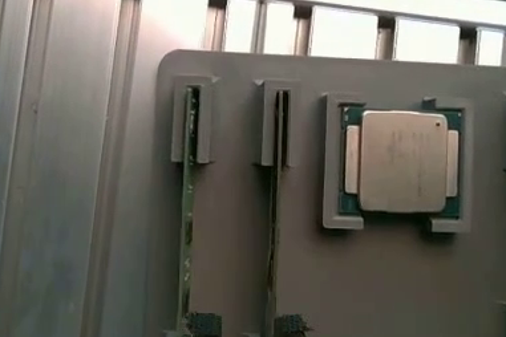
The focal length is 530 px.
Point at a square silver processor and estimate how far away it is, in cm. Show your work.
Location: (403, 142)
Endpoints: (402, 213), (405, 112)
Size in the image = sqrt((405 - 402)^2 + (213 - 112)^2) = 101 px
Actual size: about 4.3 cm
Depth = focal length * actual size / size in the image = 530 * 4.3 / 101 = 22.6 cm
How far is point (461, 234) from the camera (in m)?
0.235
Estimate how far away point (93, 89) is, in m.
0.239
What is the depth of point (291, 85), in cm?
21.2
